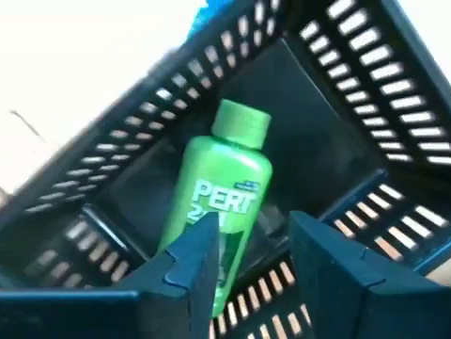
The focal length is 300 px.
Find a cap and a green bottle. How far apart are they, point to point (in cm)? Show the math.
Cap: pixel (241, 122), depth ≈ 11.8 cm
Green bottle: pixel (226, 169), depth ≈ 11.9 cm
Gap in the image plane ≈ 1.9 cm
Depth gap = 11.9 - 11.8 = 0.1 cm
Straight-line distance = sqrt(gap in the image plane^2 + depth gap^2) = sqrt(1.9^2 + 0.1^2) = 1.9 cm
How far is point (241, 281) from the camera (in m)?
0.158
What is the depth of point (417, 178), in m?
0.132
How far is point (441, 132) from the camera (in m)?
0.101
